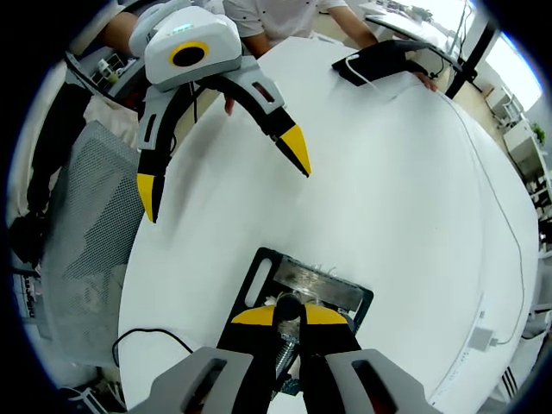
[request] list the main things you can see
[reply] White table, two yellow-tipped grippers, black tray, mesh chair, cables, people
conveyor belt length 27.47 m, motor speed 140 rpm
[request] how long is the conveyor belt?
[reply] 27.47 m
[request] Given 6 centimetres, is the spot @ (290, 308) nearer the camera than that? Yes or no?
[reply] no
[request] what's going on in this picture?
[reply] A yellow-tipped gripper reaches over a black tray on a white table, with a second similar gripper and people on the far side.
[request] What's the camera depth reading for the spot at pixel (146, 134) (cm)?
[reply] 11.3
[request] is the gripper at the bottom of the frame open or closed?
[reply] Closed or nearly closed
